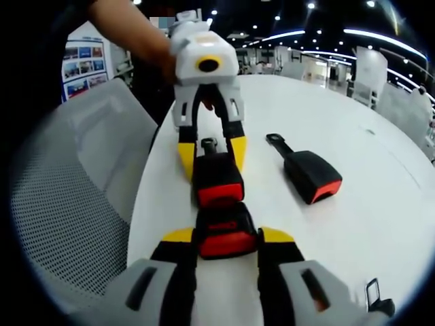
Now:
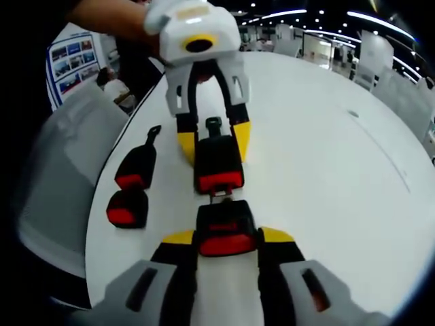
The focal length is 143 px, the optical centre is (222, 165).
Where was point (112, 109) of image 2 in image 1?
[142, 115]
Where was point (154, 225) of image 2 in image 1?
hidden
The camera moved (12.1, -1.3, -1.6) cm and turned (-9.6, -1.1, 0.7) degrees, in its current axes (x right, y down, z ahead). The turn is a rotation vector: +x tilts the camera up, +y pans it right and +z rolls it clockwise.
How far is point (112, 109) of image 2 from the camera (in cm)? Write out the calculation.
In image 1: (142, 115)
Lens distortion: too large to triangulate
Depth ~ 30.3 cm
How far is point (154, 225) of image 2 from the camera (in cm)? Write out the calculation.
In image 1: hidden, so can't triangulate
Depth ~ 13.7 cm
